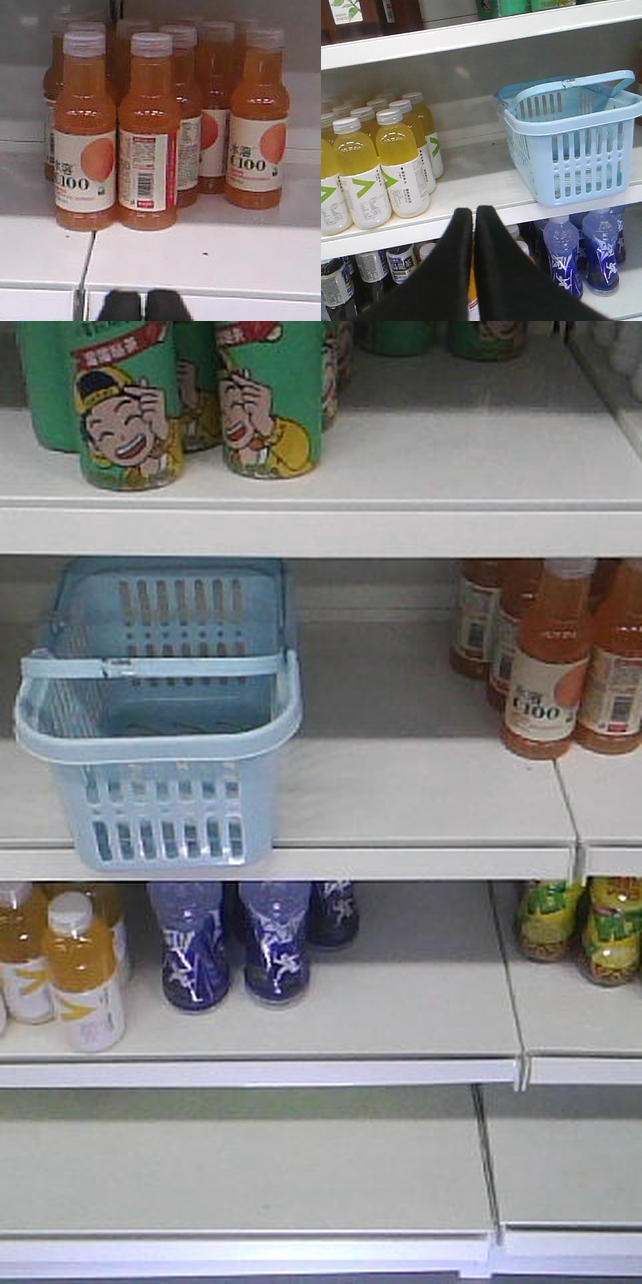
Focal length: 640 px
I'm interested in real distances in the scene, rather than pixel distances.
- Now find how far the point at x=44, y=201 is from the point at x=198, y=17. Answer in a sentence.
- The direct distance between the point at x=198, y=17 and the point at x=44, y=201 works out to 0.29 meters.
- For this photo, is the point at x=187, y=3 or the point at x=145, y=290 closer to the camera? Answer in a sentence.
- Checking the point at x=187, y=3 against the point at x=145, y=290, the one with less depth is the point at x=145, y=290.
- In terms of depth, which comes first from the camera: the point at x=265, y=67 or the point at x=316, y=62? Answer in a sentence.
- Measured from the camera, the closer of the point at x=265, y=67 and the point at x=316, y=62 is the point at x=265, y=67.
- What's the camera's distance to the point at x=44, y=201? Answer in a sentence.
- The distance from the camera to the point at x=44, y=201 is 0.72 meters.
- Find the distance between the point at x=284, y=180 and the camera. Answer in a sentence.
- The range from the camera to the point at x=284, y=180 is 0.81 meters.
